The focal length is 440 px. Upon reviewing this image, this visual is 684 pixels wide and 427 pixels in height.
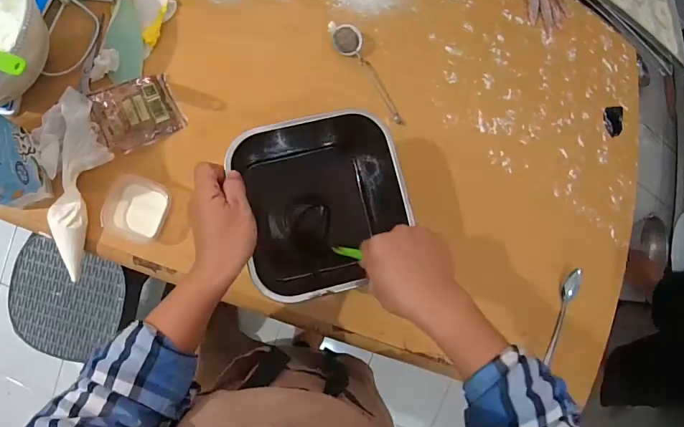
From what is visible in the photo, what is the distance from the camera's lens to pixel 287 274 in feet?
1.82

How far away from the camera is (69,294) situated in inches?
28.85

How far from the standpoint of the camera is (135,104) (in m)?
0.51

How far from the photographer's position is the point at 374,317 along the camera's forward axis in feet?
1.88

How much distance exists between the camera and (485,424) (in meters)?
0.32

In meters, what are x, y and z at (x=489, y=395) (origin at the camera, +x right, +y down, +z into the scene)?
(0.126, 0.137, 0.319)

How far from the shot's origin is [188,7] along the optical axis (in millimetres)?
548

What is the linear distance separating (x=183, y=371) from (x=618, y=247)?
2.310 ft

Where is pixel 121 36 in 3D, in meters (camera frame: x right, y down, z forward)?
(-0.281, -0.252, 0.513)

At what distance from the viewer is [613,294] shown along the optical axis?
2.140 feet

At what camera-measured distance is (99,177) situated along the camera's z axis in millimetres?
493

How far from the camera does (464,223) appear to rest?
600 mm

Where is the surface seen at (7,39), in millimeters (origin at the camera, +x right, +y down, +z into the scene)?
(-386, -234, 396)
